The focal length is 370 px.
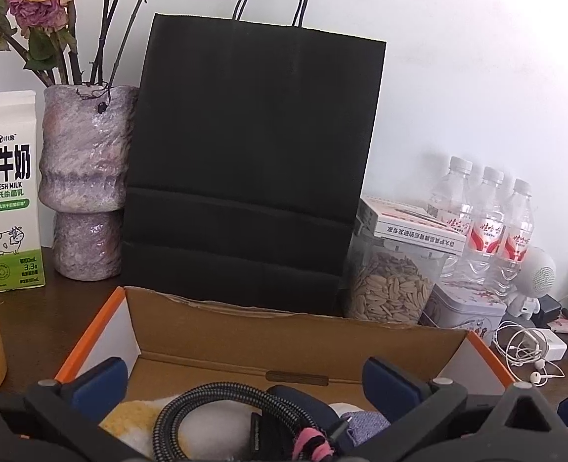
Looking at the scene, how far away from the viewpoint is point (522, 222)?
48.0 cm

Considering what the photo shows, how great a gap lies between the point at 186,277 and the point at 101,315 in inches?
7.00

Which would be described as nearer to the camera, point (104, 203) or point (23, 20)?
point (23, 20)

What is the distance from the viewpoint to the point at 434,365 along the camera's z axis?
0.327 meters

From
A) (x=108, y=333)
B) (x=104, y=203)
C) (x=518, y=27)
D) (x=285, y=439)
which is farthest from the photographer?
(x=518, y=27)

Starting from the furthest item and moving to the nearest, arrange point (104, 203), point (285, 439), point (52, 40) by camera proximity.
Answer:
1. point (104, 203)
2. point (52, 40)
3. point (285, 439)

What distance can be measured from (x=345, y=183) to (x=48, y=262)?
398 millimetres

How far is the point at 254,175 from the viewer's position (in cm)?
38.4

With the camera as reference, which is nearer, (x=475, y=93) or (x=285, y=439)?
(x=285, y=439)

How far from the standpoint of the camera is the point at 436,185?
50.0cm

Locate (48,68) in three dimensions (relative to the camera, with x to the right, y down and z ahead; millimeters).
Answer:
(-255, -191, 324)

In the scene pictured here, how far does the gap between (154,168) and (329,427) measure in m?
0.308

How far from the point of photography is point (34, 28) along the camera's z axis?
0.305 m

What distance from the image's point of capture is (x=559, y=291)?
571 millimetres

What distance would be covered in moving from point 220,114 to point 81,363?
275 mm

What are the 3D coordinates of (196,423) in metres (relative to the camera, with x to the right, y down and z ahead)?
(-0.049, 0.110, 0.188)

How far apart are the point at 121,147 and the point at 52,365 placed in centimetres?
24.5

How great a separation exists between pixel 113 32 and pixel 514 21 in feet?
1.966

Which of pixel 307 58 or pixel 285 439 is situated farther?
pixel 307 58

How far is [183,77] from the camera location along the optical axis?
0.355 m

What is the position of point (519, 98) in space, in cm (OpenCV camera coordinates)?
(37.6, -21.7, 47.1)

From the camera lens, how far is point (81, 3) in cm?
39.2

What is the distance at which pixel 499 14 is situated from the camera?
43.1cm
